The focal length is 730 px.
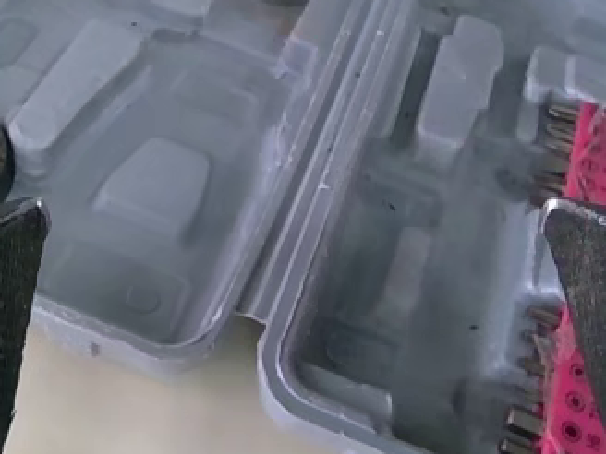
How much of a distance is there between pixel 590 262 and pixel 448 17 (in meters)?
0.18

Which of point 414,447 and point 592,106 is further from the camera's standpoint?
point 592,106

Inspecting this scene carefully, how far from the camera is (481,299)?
209 mm

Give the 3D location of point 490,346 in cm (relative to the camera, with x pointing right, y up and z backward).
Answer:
(4.9, -3.1, -20.2)

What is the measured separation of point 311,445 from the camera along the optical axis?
0.18 metres

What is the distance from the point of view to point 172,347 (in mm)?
165

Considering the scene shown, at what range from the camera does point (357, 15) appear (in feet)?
0.80

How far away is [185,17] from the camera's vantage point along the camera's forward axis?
235 millimetres

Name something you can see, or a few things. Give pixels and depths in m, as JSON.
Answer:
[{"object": "pink bit rack", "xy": [592, 159], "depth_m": 0.232}]

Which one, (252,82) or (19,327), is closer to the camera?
(19,327)

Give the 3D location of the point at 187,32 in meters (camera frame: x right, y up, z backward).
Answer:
(-0.039, 0.065, -0.236)

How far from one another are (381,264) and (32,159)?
0.10 m

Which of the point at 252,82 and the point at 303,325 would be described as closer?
the point at 303,325

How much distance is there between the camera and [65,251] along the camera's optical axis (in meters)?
0.18

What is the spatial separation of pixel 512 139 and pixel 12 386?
0.19 metres

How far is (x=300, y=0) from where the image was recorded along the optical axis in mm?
253

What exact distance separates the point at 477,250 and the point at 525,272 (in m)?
0.01

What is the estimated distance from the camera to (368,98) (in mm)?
221
